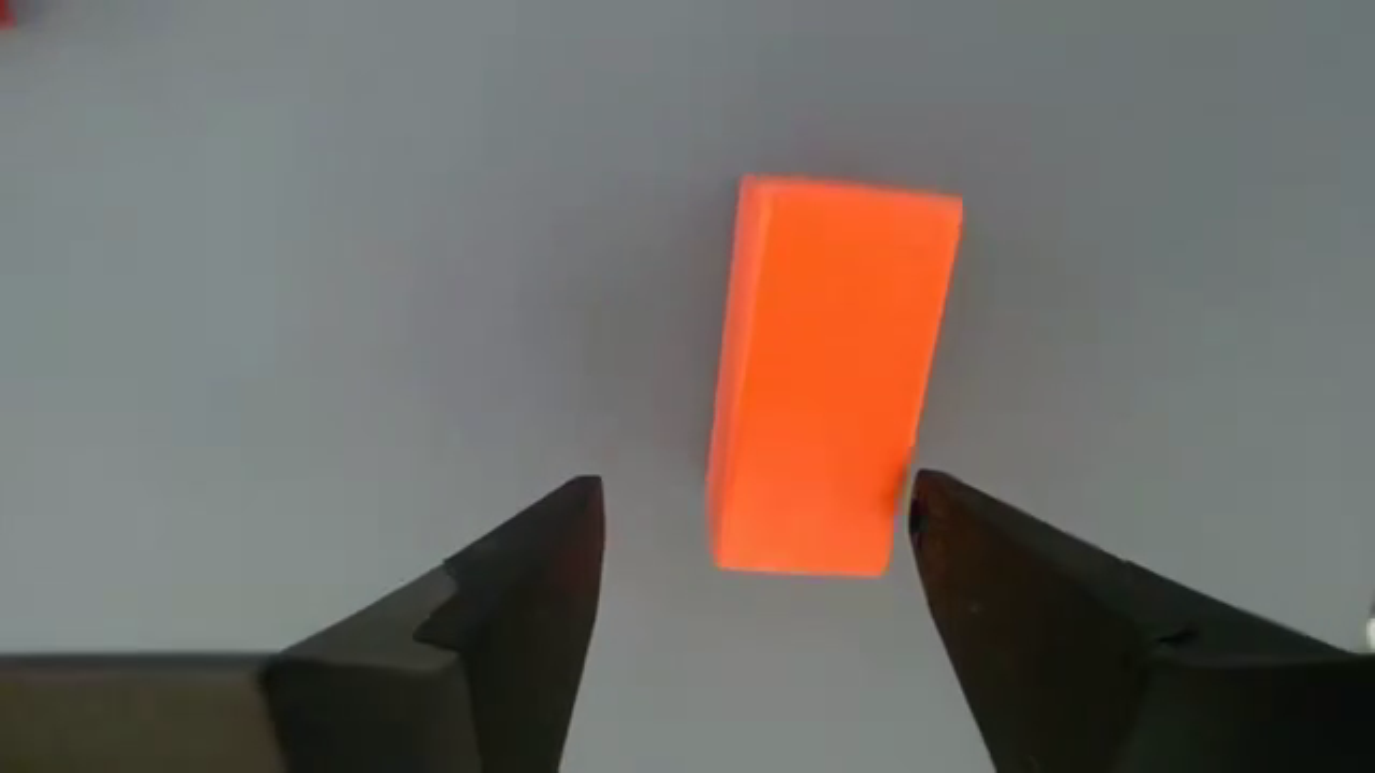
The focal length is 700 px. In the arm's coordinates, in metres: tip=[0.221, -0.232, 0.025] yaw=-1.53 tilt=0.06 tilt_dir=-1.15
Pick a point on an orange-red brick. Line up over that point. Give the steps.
Orange-red brick: pixel (834, 376)
Going straight down, the gripper lands at: (749, 485)
Error right in the image ≈ 0.013 m
Error up in the image ≈ 0.019 m
Image right, in the arm's axes = (cos(yaw), sin(yaw)) = (cos(-1.53), sin(-1.53)) = (0.041, -0.999)
Image up, in the arm's axes = (-sin(yaw), cos(yaw)) = (0.999, 0.041)
Move = error right · image right + error up · image up = 0.013 · (0.041, -0.999) + 0.019 · (0.999, 0.041) = (0.020, -0.012) m
Goal = tip + move = (0.221, -0.232) + (0.020, -0.012) = (0.241, -0.244) m
Distance to move = √(0.020² + (-0.012)²) = 0.023 m
Lined up before moving (within 0.02 m)? 0.023 ≥ 0.02, so no
